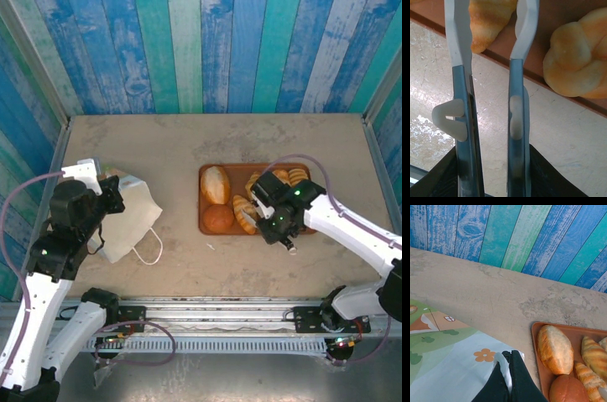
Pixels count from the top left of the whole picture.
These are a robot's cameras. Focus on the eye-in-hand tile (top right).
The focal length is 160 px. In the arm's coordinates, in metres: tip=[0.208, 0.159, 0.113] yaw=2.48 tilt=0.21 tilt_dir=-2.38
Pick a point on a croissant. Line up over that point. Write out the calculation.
Croissant: at (484, 28)
Spot straight below the gripper: (490, 99)
Gap right in the picture ≈ -0.006 m
Gap up in the picture ≈ 0.081 m
Picture right, in the arm's axes = (cos(yaw), sin(yaw)) = (cos(2.48), sin(2.48)) = (-0.789, 0.614)
Picture up, in the arm's axes = (-sin(yaw), cos(yaw)) = (-0.614, -0.789)
Move = gap right × picture right + gap up × picture up = -0.006 × (-0.789, 0.614) + 0.081 × (-0.614, -0.789) = (-0.045, -0.068) m
Target = tip + move = (0.208, 0.159) + (-0.045, -0.068) = (0.163, 0.091) m
Length of the move = √((-0.045)² + (-0.068)²) = 0.082 m
Lined up before moving (within 0.02 m)? 0.082 ≥ 0.02, so no
